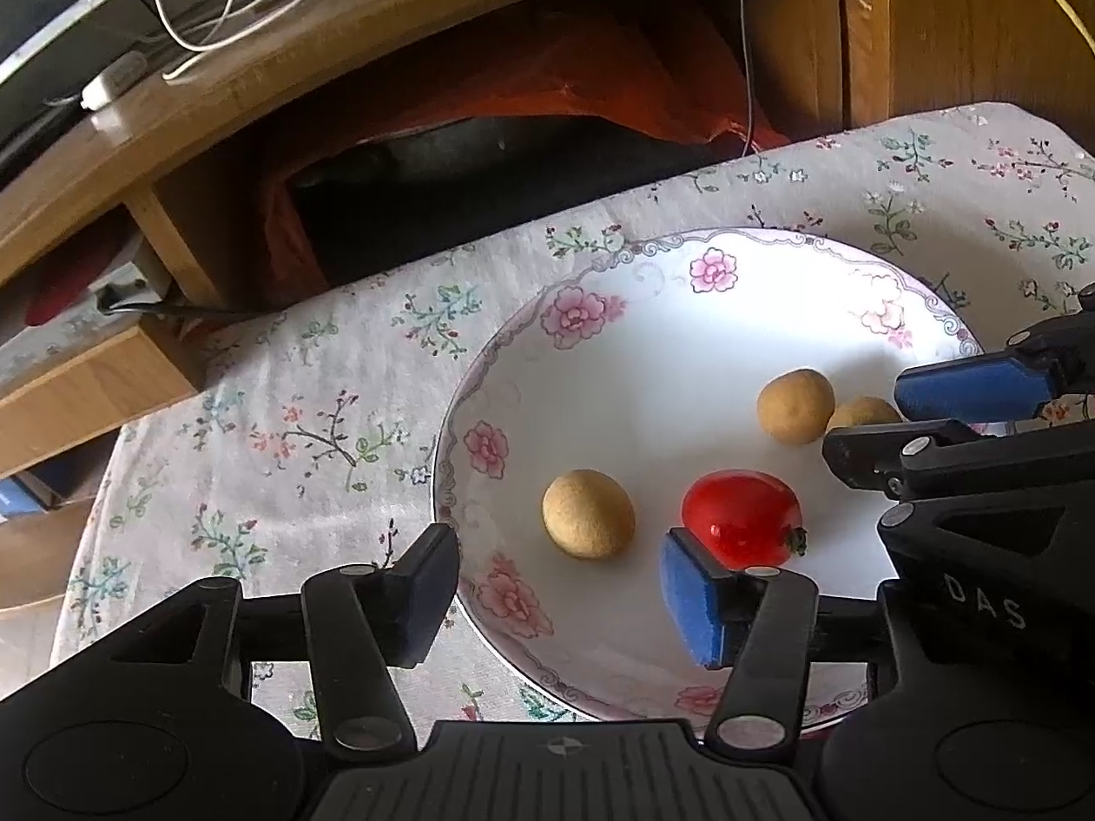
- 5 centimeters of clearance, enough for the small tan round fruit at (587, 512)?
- Yes
